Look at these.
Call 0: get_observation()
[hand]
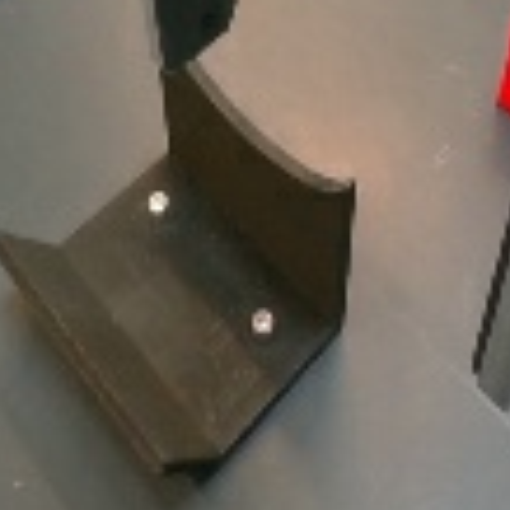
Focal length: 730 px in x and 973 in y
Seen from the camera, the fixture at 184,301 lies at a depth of 0.342 metres.
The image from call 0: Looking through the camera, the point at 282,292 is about 0.344 metres away.
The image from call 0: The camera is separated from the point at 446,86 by 0.420 metres.
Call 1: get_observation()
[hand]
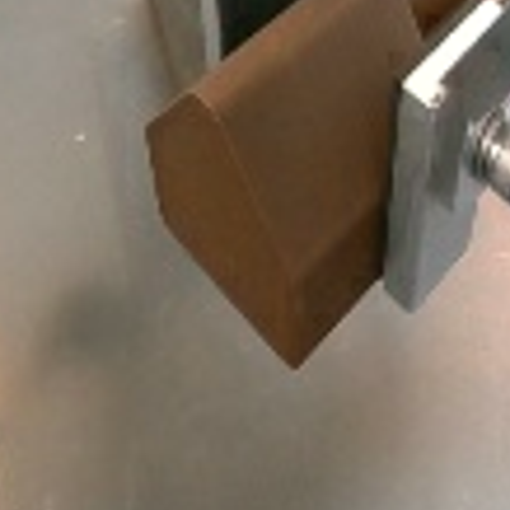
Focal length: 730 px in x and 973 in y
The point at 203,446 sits 0.236 metres from the camera.
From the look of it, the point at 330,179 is 0.118 metres from the camera.
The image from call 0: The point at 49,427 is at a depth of 0.321 metres.
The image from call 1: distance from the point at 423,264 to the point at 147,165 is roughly 0.198 metres
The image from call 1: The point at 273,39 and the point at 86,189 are 0.195 metres apart.
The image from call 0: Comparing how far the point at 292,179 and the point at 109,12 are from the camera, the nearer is the point at 292,179.
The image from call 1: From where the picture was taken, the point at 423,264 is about 0.121 metres away.
